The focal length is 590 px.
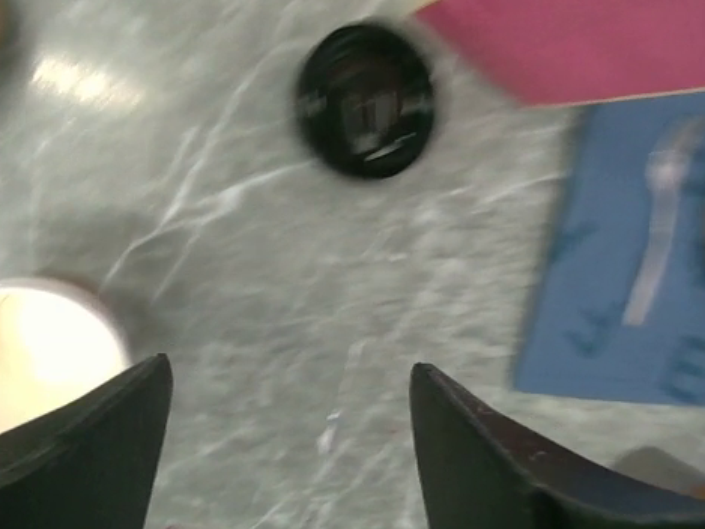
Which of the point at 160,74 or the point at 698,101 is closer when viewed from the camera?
the point at 160,74

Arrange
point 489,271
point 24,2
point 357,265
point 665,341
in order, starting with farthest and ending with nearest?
1. point 665,341
2. point 489,271
3. point 357,265
4. point 24,2

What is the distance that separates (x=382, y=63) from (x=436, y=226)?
0.382 ft

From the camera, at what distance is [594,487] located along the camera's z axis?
7.3cm

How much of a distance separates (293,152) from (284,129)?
1.5 cm

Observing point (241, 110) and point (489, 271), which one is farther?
point (489, 271)

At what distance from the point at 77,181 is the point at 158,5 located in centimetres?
11.1

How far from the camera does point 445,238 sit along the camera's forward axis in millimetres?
425

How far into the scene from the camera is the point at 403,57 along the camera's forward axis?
363 mm

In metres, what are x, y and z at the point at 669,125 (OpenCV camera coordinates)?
(0.240, -0.105, 0.468)

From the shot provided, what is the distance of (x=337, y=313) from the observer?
1.330 ft

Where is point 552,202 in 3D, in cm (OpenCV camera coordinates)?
(14.8, -4.6, 45.1)

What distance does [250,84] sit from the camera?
36.2cm

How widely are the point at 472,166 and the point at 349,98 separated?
0.351ft

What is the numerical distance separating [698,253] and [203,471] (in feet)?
1.41

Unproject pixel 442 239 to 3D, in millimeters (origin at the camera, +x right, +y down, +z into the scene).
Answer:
(63, -17, 424)

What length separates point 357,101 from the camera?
37.0 centimetres

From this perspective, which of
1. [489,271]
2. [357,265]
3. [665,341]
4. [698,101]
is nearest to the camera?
[357,265]

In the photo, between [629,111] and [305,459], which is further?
[629,111]

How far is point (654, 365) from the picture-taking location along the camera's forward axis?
0.51 m

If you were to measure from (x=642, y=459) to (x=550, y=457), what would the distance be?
50.1 cm

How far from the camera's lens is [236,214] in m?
0.37

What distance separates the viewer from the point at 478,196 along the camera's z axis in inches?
16.88
